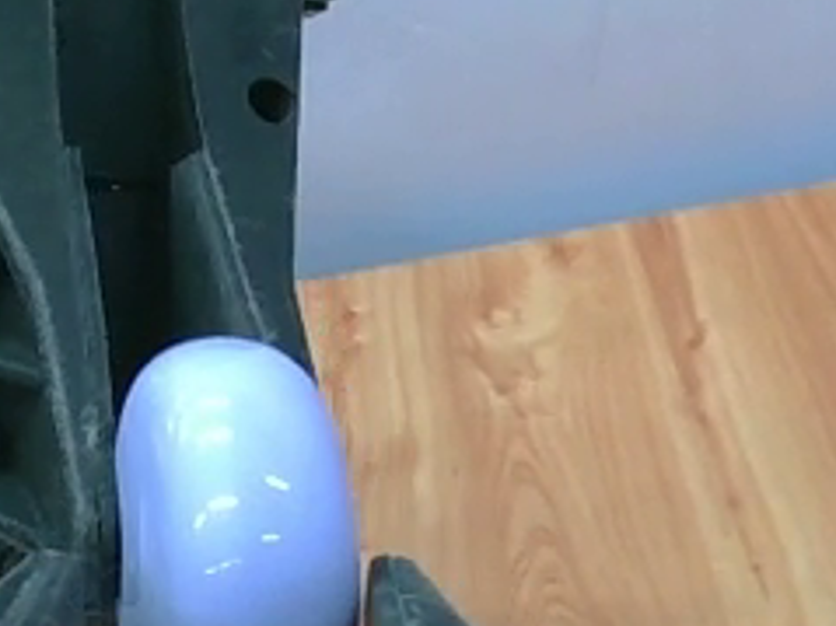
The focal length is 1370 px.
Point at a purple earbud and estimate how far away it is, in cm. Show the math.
Pixel: (239, 533)
Edges: (122, 561), (356, 556)
Apparent size = sqrt((356 - 122)^2 + (561 - 556)^2) = 234 px
Physical size ≈ 2.4 cm
Depth = focal length * physical size / apparent size = 1370 * 2.4 / 234 = 14.1 cm
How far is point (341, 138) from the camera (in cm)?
76.0
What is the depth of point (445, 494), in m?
0.623
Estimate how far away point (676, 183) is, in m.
0.770
